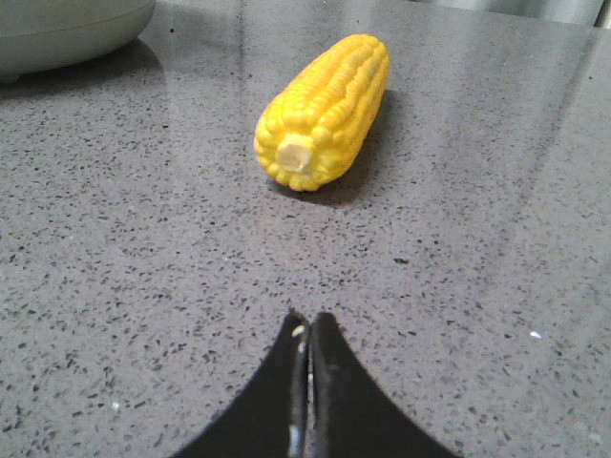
The left-right offset of the corn cob located at (x=324, y=109) with respect to the end effector is 0.3 inches to the right.
Counting only the direction the gripper points, the corn cob located at (x=324, y=109) is ahead of the jaw tips by 4.4 inches.
